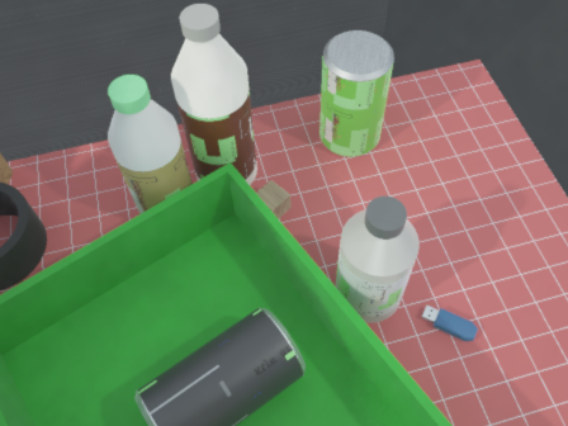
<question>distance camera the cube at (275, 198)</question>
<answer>Roughly 576 mm from the viewpoint.</answer>
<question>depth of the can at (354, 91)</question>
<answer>544 mm from the camera.</answer>
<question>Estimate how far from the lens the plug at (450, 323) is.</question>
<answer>Approximately 523 mm.</answer>
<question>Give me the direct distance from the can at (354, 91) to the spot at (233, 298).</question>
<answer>Straight line: 221 mm.</answer>
